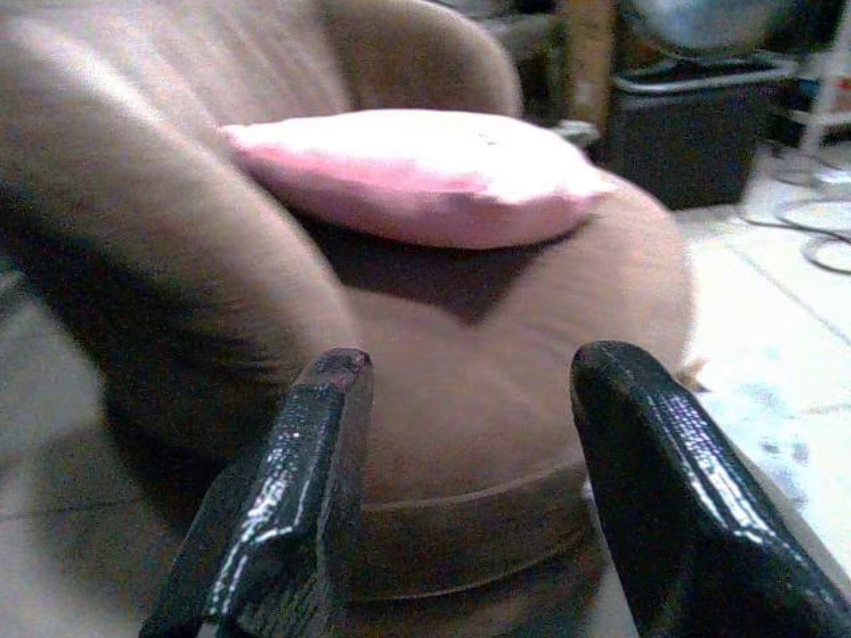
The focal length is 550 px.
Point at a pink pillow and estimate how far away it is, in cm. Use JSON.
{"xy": [432, 178], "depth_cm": 50.4}
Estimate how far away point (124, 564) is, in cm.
80.0
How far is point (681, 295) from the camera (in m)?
0.597
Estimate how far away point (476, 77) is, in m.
0.885
